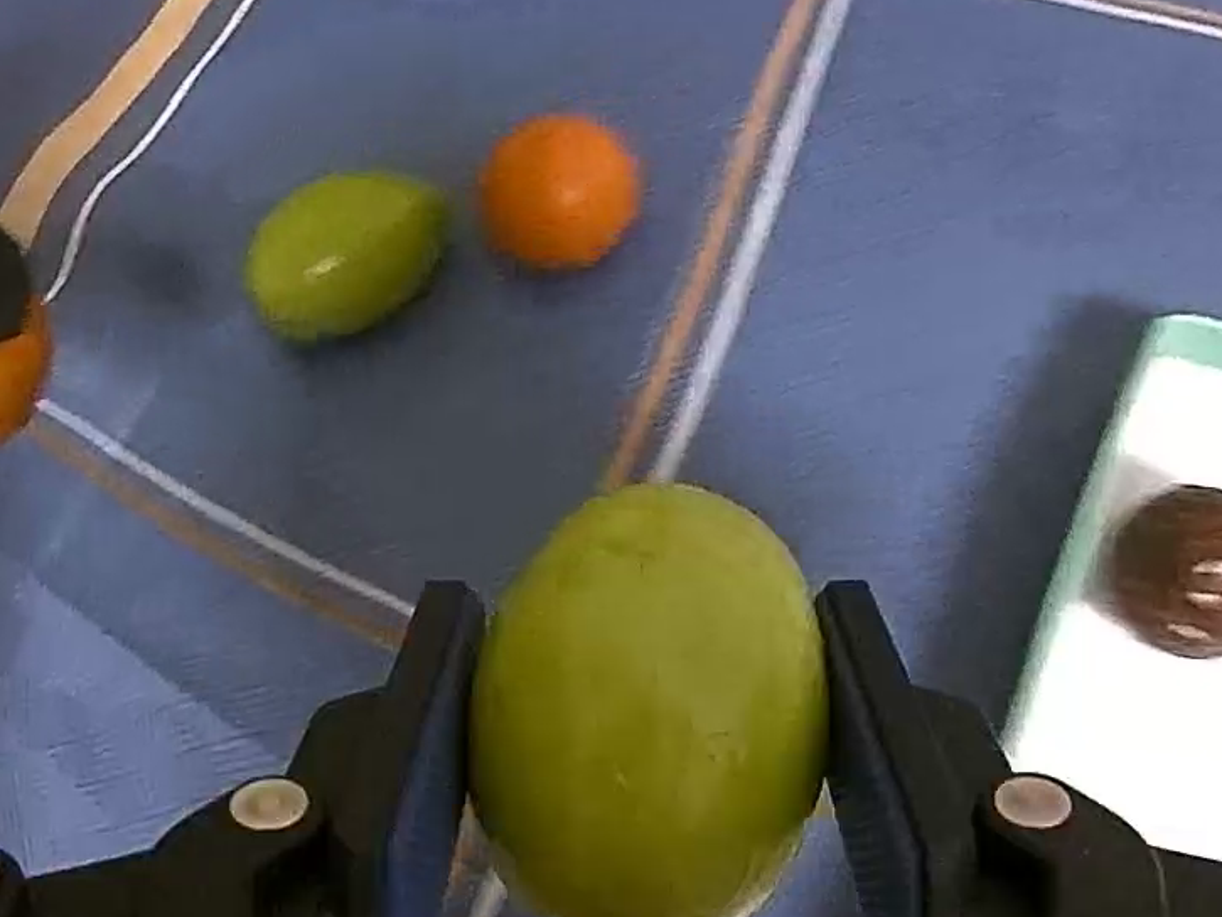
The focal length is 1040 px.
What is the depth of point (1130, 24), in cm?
26.7
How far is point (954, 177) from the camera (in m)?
0.246
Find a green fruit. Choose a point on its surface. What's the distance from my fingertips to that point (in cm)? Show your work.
Where the fingertips would meet: pixel (644, 629), depth ≈ 12.9 cm
Green fruit: pixel (654, 680), depth ≈ 9.2 cm
Ahead = object depth - fingertip depth = 9.2 - 12.9 = -3.7 cm
Right of the fingertips ≈ 0.1 cm
Down from the fingertips ≈ -0.6 cm
Distance = √(ahead² + right² + down²) = √((-3.7)² + 0.1² + (-0.6)²) = 3.7 cm
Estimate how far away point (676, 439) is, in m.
0.225
